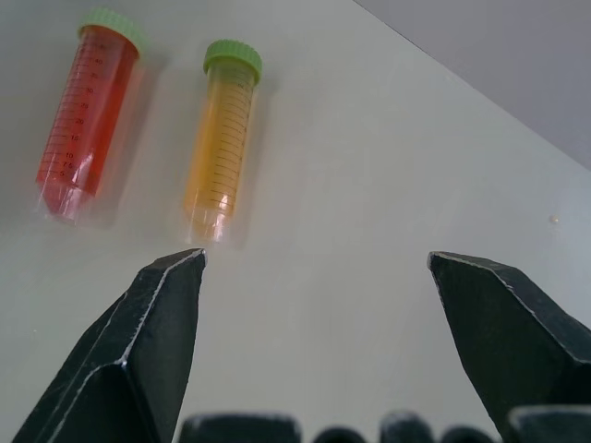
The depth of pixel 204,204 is 20 cm.
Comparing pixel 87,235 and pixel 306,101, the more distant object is pixel 306,101.
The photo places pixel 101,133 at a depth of 19 cm.
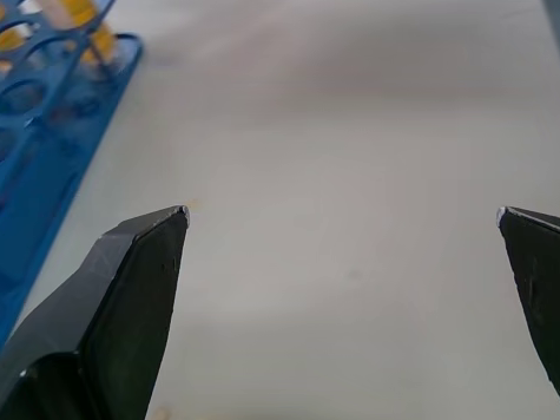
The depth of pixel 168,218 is 9 cm.
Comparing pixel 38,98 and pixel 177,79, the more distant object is pixel 177,79.
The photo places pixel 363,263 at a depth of 20 cm.
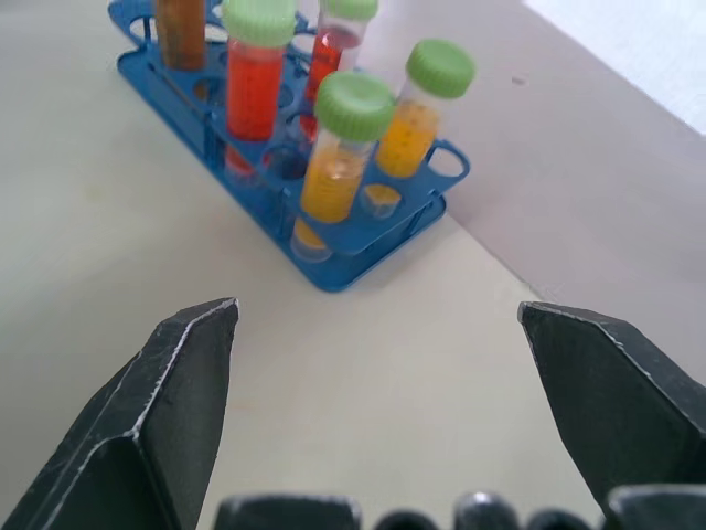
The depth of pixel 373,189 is 26 cm.
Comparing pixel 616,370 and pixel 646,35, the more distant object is pixel 646,35.
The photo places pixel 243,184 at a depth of 28 cm.
